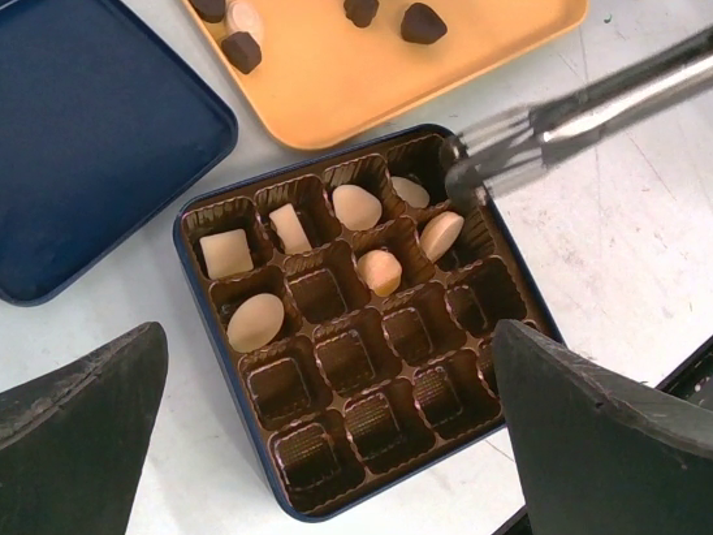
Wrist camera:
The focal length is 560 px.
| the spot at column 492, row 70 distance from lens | 0.45 meters |
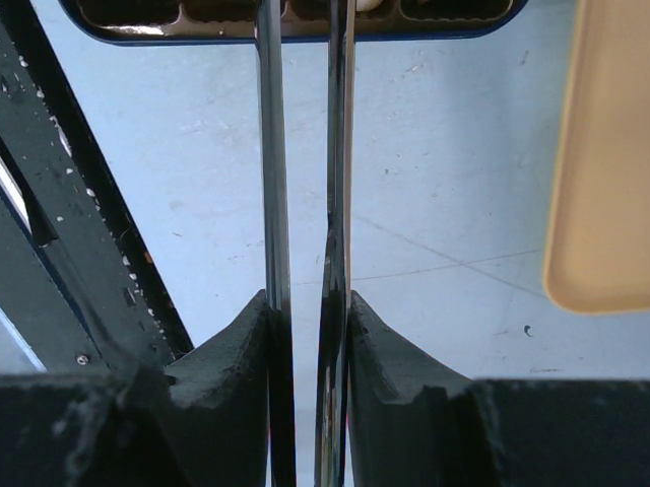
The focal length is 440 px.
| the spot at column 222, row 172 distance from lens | 0.26 meters |
